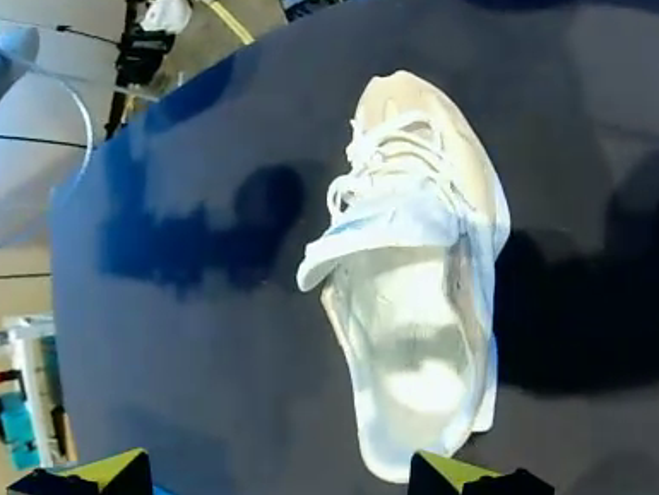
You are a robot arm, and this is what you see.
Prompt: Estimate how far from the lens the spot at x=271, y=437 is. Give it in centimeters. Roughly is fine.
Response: 35 centimeters

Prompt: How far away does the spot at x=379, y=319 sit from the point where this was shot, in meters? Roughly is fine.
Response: 0.22 meters

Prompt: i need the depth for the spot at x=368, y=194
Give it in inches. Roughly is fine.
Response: 8 inches

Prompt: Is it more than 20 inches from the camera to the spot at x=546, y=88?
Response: no

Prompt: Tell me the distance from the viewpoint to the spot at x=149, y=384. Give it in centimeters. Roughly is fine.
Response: 48 centimeters

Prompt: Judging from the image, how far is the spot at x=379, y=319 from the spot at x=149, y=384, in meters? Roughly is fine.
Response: 0.43 meters

